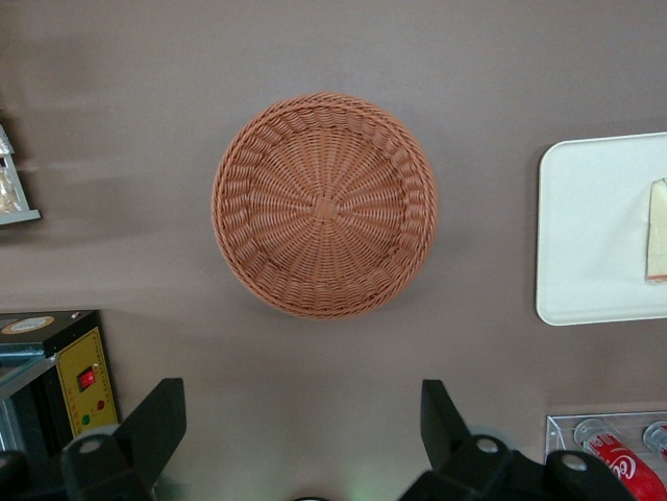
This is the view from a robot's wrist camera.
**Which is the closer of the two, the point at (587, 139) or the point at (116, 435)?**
The point at (116, 435)

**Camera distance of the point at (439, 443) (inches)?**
4.8in

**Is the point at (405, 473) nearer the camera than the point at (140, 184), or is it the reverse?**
The point at (140, 184)

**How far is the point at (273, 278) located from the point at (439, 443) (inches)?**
18.6in

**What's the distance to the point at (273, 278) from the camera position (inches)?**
22.7in

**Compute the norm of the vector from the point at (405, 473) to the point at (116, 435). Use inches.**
26.3in

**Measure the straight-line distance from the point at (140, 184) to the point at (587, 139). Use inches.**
24.6in

